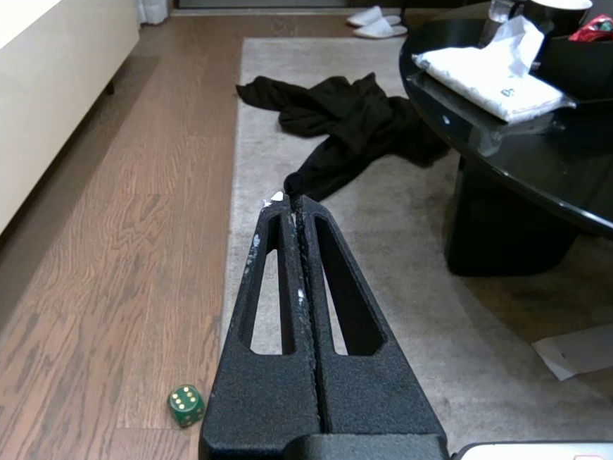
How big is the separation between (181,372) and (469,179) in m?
0.616

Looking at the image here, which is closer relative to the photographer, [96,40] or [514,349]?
[514,349]

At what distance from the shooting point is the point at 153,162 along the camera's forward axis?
4.130 feet

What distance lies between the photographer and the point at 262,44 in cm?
192.9

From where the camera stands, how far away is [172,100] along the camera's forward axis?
153.8cm

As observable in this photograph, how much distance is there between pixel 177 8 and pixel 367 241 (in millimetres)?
1788

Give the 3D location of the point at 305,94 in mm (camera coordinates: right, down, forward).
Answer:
(-12, -414, 1423)

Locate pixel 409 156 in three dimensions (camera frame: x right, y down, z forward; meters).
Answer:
(0.279, -0.207, 1.342)

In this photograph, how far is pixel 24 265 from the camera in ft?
3.102

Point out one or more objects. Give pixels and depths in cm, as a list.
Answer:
- rug (402, 256): 104.9 cm
- wood floor (119, 256): 98.8 cm

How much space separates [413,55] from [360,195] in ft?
1.477

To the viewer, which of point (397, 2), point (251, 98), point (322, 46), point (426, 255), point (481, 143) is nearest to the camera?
point (481, 143)

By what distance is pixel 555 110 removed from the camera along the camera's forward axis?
0.698 meters

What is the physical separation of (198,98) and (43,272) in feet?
2.790

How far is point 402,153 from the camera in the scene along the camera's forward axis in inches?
53.09

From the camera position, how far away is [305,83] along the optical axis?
1.679m

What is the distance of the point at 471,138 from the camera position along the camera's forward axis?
0.635 m

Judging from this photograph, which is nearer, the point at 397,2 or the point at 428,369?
the point at 428,369
